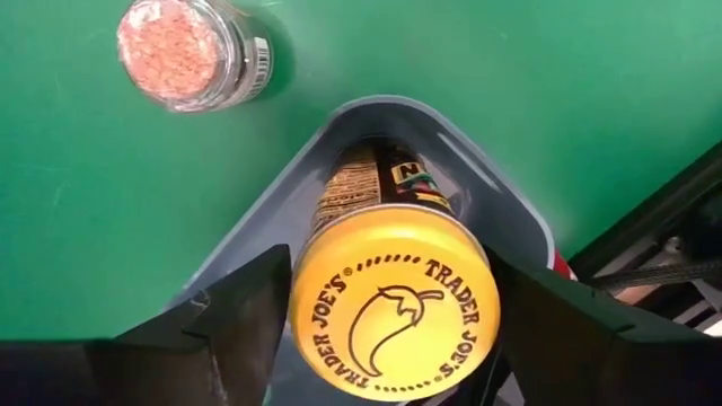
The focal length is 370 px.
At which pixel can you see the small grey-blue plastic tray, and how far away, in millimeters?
(495, 193), 152 millimeters

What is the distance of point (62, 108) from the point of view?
182 mm

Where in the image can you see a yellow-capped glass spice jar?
(388,299)

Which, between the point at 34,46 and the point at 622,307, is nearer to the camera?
the point at 622,307

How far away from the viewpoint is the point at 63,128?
186 millimetres

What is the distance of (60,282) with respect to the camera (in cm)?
21.9

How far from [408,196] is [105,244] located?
0.656 ft

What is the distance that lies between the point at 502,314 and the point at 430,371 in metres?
0.024

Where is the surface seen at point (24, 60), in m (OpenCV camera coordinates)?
(-0.160, -0.067, 0.174)

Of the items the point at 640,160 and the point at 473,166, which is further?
the point at 640,160

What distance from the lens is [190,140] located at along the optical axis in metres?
0.187

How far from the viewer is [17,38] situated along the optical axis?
0.171 metres

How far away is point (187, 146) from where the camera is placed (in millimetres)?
188

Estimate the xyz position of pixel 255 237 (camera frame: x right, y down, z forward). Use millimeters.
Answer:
(-52, 19, 183)

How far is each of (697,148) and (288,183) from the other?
204 mm

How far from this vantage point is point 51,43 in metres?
0.171

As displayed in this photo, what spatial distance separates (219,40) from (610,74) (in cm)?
17.2

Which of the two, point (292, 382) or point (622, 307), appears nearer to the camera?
point (622, 307)

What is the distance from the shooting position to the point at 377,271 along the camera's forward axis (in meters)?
0.078
